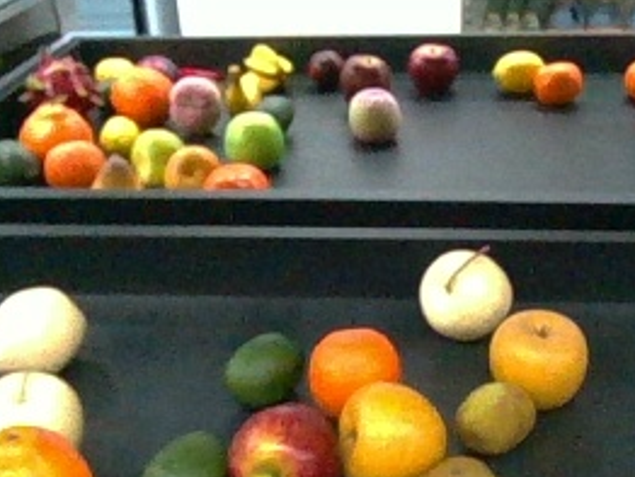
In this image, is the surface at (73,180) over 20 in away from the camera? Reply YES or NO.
YES
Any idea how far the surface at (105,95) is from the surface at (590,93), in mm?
803 mm
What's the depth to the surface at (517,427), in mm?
757 mm
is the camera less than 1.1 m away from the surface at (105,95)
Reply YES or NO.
NO
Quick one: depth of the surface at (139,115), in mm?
1535 mm
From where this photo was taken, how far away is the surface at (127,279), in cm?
104.4 cm
